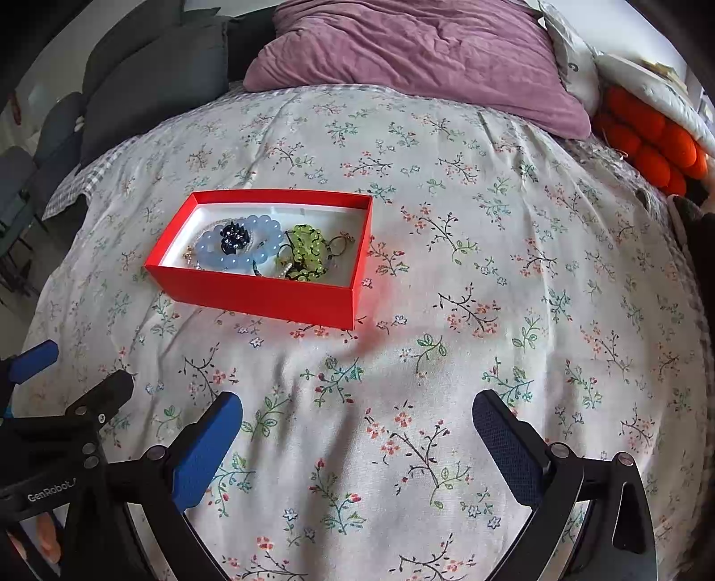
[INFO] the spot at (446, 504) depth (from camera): 14.0 cm.
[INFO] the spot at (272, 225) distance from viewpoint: 20.6 cm.
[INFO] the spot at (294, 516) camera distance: 14.3 cm.
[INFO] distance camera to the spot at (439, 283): 22.4 cm.
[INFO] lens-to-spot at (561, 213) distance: 26.1 cm.
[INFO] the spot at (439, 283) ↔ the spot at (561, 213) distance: 21.6 cm.
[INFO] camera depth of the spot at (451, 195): 27.0 cm.
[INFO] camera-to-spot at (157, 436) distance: 16.0 cm.
